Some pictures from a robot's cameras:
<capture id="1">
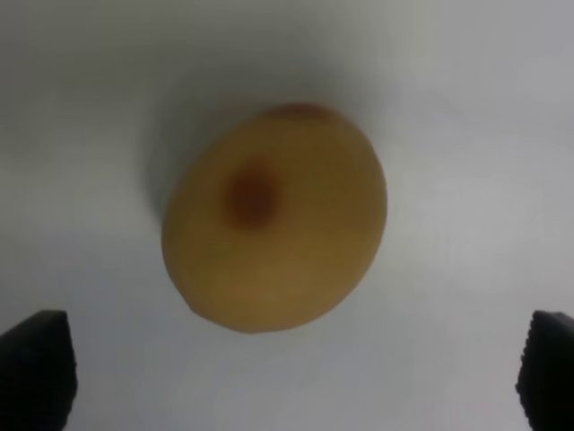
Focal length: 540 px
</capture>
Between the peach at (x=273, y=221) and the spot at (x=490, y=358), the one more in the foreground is the peach at (x=273, y=221).
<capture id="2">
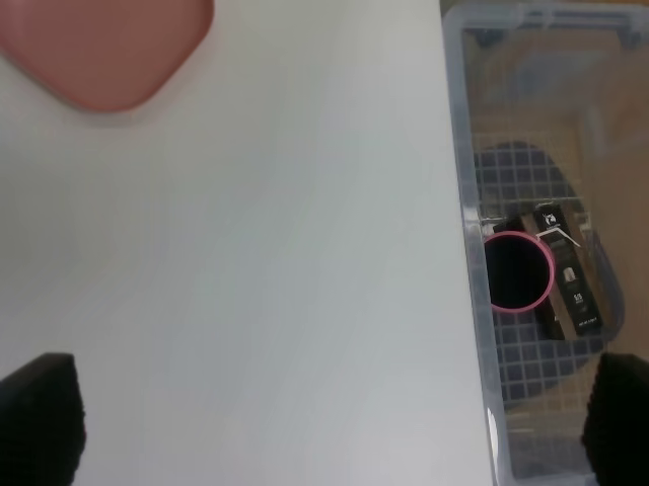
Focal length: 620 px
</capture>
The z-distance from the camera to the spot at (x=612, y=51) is 0.611 m.
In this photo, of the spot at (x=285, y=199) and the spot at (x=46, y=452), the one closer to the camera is the spot at (x=46, y=452).
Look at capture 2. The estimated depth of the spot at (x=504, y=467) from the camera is 0.457 m.
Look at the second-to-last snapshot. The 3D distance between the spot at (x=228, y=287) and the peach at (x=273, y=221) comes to 0.020 m.
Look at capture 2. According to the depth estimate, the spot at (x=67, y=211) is 0.424 m from the camera.
